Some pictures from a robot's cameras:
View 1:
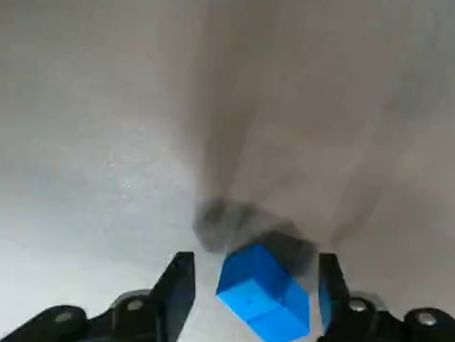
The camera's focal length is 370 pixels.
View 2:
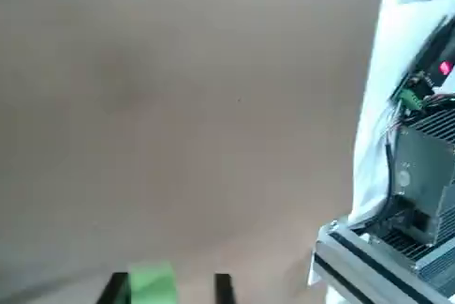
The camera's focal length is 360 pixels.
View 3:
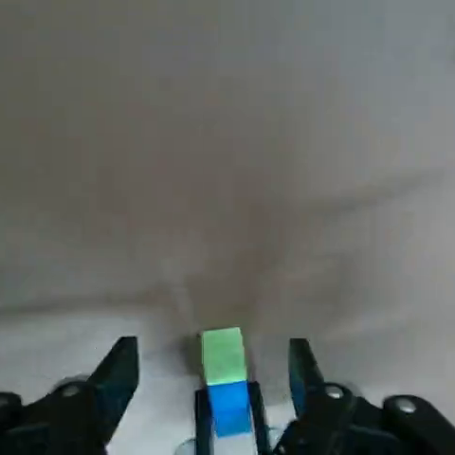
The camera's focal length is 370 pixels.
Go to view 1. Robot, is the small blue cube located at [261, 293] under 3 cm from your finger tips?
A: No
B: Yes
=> B
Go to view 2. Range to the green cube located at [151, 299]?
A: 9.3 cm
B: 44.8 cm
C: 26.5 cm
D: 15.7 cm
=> D
